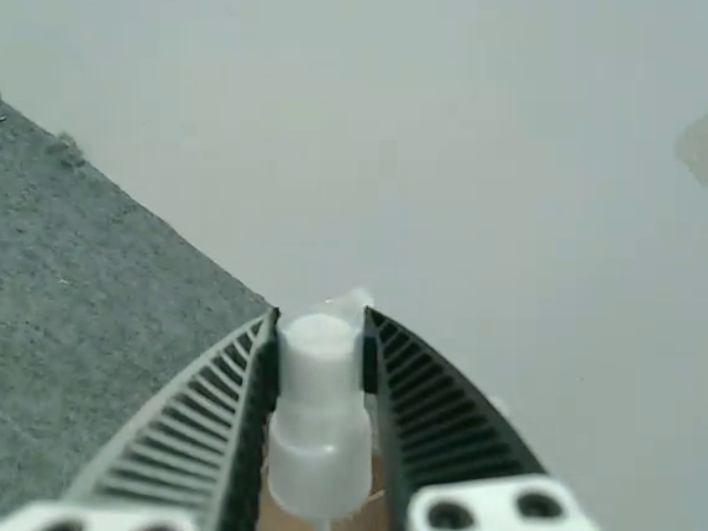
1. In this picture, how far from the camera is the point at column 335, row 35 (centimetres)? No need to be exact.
49
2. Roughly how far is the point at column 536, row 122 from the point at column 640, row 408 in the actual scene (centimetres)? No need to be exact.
30
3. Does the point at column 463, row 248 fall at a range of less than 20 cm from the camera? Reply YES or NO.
NO
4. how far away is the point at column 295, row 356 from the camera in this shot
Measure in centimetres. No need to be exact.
13
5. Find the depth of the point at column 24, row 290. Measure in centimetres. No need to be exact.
38
